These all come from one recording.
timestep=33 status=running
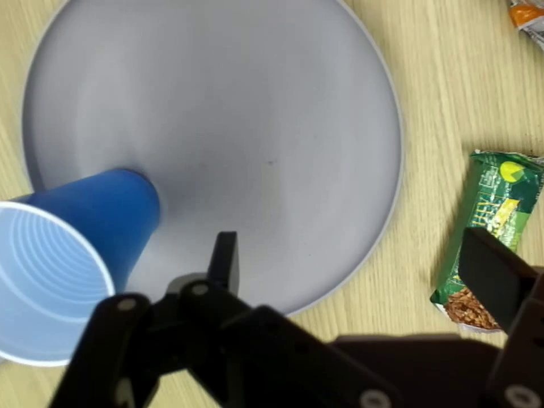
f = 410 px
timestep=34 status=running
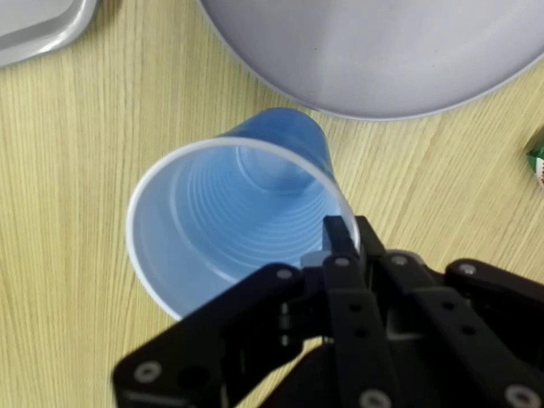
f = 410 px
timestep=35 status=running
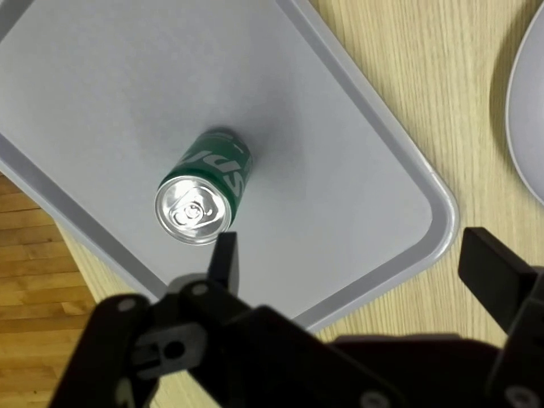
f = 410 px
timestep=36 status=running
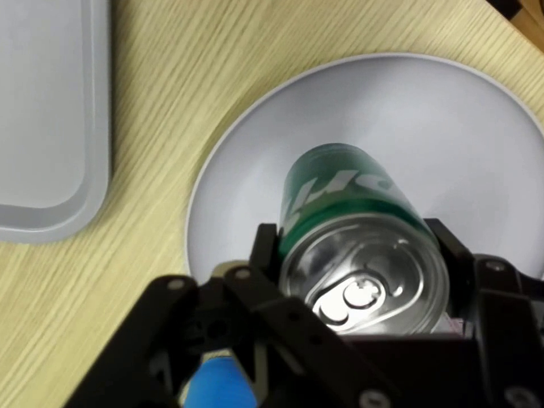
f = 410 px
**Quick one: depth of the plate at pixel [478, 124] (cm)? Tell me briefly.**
Around 27.2 centimeters.

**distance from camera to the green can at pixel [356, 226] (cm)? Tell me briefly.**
Looks like 13.2 centimeters.

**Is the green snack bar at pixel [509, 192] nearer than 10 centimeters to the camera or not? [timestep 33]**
no

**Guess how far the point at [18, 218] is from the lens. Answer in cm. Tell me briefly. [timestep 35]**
The camera is 129.0 centimeters from the point at [18, 218].

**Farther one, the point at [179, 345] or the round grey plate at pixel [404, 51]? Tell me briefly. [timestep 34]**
The round grey plate at pixel [404, 51] is further.

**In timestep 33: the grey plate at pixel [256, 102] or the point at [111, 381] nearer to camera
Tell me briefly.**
The point at [111, 381], it seems.

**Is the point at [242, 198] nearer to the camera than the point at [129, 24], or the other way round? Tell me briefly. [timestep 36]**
It's the point at [129, 24].

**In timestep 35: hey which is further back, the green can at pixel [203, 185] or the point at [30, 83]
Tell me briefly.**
The point at [30, 83], it's more distant.

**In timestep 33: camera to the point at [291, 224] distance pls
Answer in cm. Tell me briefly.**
About 30.6 centimeters.

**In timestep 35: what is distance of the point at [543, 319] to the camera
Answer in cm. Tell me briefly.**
Looks like 9.1 centimeters.

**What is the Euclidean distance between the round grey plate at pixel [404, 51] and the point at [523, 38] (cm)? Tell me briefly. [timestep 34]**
That's roughly 7.2 centimeters.

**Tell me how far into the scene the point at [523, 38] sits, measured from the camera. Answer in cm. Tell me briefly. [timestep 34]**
The camera is 26.2 centimeters from the point at [523, 38].

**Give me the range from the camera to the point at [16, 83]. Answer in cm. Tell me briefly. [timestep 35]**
Approximately 36.2 centimeters.

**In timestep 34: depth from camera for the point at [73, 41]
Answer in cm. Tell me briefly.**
Roughly 28.8 centimeters from the viewpoint.

